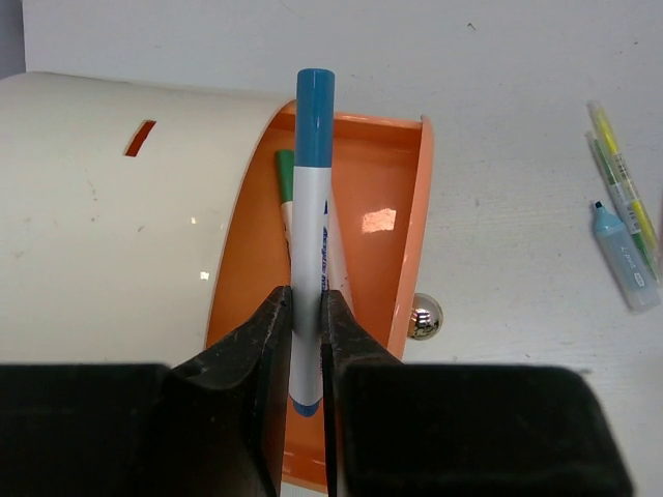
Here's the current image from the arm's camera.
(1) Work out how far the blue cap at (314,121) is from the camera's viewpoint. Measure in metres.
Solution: 0.134 metres
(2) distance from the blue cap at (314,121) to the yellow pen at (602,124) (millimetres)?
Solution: 367 millimetres
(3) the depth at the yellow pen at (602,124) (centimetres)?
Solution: 37.6 centimetres
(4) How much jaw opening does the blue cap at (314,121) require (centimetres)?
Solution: 1.2 centimetres
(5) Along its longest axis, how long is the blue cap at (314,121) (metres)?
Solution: 0.031 metres
